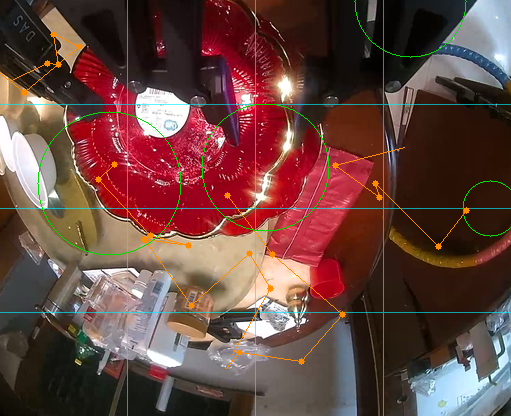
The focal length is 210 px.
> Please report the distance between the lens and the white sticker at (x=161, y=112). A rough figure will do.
The white sticker at (x=161, y=112) sits about 5 inches away.
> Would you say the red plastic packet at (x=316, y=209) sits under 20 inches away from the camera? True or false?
true
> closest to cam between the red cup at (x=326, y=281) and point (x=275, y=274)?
The red cup at (x=326, y=281).
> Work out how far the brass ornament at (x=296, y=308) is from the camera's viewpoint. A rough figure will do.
It's roughly 13 inches from the lens.
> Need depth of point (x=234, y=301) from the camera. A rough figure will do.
About 16 inches.
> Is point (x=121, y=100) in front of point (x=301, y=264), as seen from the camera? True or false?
true
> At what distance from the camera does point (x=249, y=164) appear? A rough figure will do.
Its depth is about 5 inches.
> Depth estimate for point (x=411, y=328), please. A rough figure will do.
Estimated at 28 inches.
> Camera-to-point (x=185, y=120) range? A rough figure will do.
About 5 inches from the camera.
